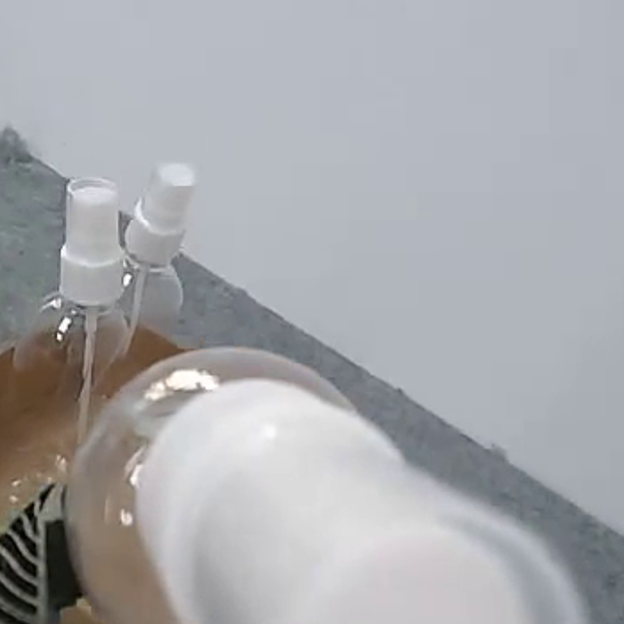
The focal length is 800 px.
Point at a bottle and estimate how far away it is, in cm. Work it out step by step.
Position in the image: (74, 338)
Edges: (25, 331), (113, 360)
Span in pixels = sqrt((113 - 25)**2 + (360 - 331)**2) = 93 px
Real span ~ 3.6 cm
Distance = focal length * real span / span in pixels = 800 * 3.6 / 93 = 31.0 cm
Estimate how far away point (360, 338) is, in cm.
53.3
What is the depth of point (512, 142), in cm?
44.8
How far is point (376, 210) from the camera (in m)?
0.498
